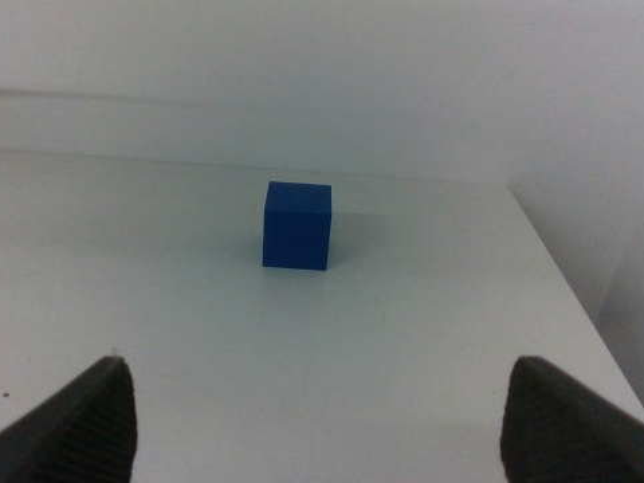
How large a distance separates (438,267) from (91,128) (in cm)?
38.0

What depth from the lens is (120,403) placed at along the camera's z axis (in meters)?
0.106

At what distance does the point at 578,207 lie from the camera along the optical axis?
0.684 m

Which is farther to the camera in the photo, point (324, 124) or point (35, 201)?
point (324, 124)

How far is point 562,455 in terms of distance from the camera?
0.324ft

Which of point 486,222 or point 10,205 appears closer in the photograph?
point 10,205

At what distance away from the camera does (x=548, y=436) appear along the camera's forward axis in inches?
4.06

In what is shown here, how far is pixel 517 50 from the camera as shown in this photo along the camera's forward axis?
1.966ft

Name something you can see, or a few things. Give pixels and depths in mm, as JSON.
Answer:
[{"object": "blue cube", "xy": [297, 224], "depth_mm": 456}]

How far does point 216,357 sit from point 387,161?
34.3 centimetres

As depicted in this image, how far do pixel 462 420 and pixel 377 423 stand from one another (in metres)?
0.049

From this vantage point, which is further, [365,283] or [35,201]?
[35,201]

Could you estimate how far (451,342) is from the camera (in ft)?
1.360

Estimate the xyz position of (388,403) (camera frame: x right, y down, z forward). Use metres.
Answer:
(0.039, 0.094, 0.357)

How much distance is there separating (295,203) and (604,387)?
23.9 centimetres

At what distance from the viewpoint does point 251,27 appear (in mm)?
578

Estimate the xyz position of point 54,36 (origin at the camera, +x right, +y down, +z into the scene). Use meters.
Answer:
(-0.258, -0.198, 0.573)

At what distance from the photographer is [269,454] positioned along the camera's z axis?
0.316 m
